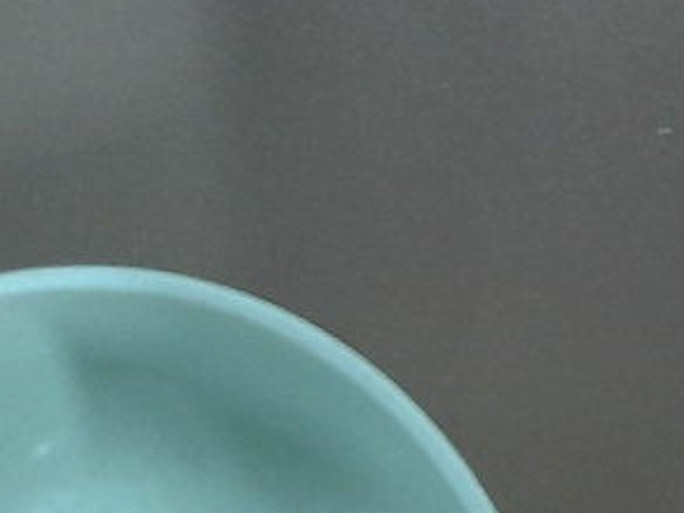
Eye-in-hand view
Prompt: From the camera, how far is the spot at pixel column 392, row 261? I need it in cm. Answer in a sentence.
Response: The spot at pixel column 392, row 261 sits 20.7 cm from the camera.

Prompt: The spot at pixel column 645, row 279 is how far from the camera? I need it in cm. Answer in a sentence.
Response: The estimated depth of the spot at pixel column 645, row 279 from the camera is 20.2 cm.

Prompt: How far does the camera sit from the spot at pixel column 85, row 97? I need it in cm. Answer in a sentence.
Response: The distance between the lens and the spot at pixel column 85, row 97 is 21.4 cm.

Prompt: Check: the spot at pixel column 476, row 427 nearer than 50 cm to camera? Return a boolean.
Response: true

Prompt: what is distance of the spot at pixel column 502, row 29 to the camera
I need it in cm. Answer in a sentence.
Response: The spot at pixel column 502, row 29 has a depth from the camera of 20.5 cm.

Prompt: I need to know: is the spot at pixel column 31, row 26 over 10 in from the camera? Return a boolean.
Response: false

